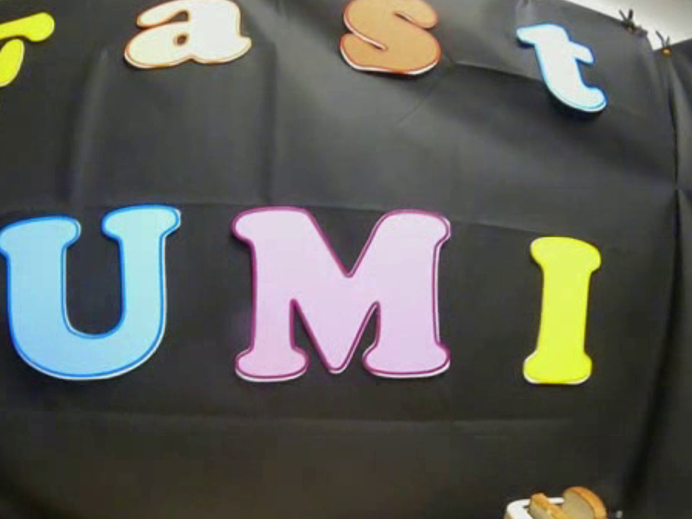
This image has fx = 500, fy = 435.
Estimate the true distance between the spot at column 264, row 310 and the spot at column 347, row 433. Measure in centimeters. roughly 26.6 cm
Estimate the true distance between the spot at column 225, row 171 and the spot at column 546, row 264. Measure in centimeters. roughly 57.2 cm
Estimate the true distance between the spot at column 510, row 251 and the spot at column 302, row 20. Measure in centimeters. roughly 62.1 cm
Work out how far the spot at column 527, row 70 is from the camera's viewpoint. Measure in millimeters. That's 929 mm.
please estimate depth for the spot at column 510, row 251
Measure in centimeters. Somewhere near 85.6 cm.
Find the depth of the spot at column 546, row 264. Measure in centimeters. Somewhere near 86.4 cm.
